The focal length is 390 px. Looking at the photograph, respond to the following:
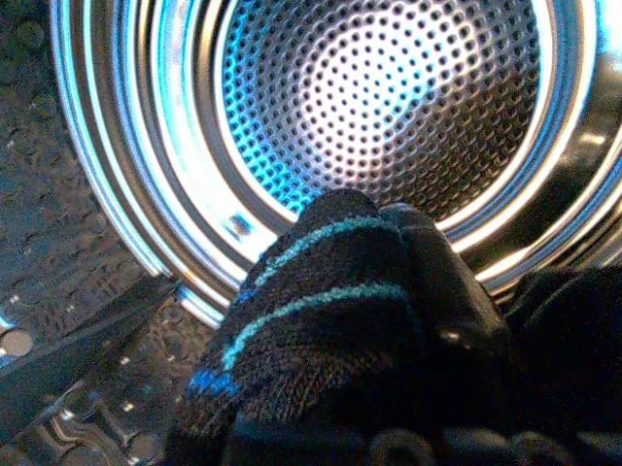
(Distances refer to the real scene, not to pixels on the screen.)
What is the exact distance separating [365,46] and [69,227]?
1.143 feet

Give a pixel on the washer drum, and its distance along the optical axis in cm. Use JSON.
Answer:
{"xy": [389, 108], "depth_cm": 40.3}

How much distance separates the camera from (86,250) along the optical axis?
38.6 centimetres

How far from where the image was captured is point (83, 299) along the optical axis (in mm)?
362

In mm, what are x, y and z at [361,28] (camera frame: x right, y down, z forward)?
(50, -201, 394)

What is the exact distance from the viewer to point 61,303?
352mm

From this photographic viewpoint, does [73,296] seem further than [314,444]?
Yes

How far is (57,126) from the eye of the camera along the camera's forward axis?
396mm

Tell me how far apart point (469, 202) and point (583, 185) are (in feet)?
0.31

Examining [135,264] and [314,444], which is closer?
[314,444]

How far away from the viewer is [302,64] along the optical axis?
1.382ft

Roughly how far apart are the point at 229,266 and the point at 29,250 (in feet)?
0.61

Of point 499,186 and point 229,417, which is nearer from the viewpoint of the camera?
point 229,417

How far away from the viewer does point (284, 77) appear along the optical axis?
432 millimetres

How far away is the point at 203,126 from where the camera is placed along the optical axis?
1.439 ft

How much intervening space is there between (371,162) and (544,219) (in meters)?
0.17

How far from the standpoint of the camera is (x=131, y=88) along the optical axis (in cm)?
40.8

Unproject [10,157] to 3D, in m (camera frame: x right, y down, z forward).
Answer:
(-0.289, -0.067, 0.374)

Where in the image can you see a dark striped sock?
(340,321)
